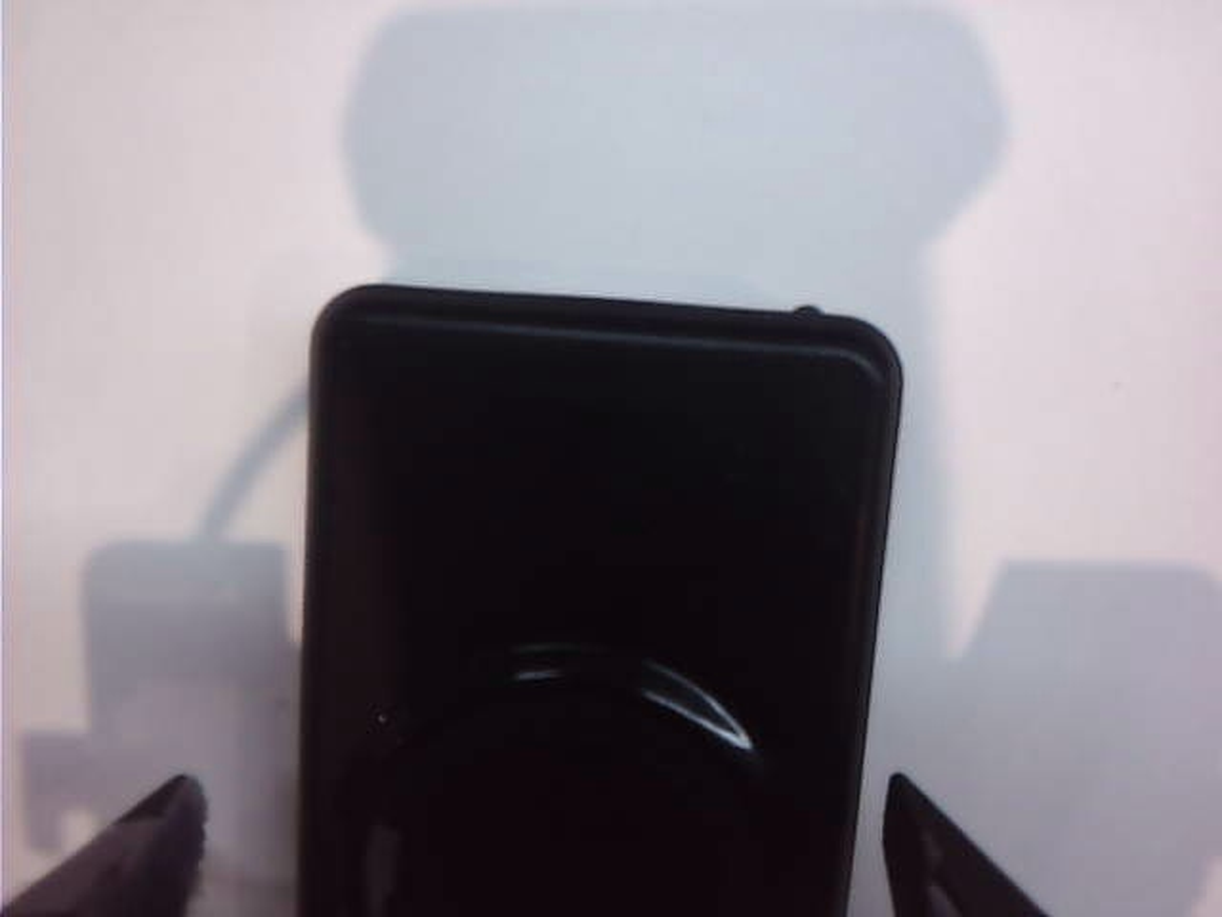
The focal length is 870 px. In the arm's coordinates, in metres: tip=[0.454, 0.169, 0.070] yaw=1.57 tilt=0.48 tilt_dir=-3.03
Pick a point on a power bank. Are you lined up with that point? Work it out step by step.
Power bank: at (602, 612)
Where the gripper would land: (540, 793)
Error right in the image ≈ 0.006 m
Error up in the image ≈ 0.019 m
Image right, in the arm's axes = (cos(yaw), sin(yaw)) = (cos(1.57), sin(1.57)) = (0.001, 1.000)
Image up, in the arm's axes = (-sin(yaw), cos(yaw)) = (-1.000, 0.001)
Move = error right × image right + error up × image up = 0.006 × (0.001, 1.000) + 0.019 × (-1.000, 0.001) = (-0.019, 0.006) m
Target = tip + move = (0.454, 0.169) + (-0.019, 0.006) = (0.435, 0.175) m
Length of the move = √((-0.019)² + 0.006²) = 0.01992 m
Lined up (within 0.02 m)? 0.01992 < 0.02, so yes
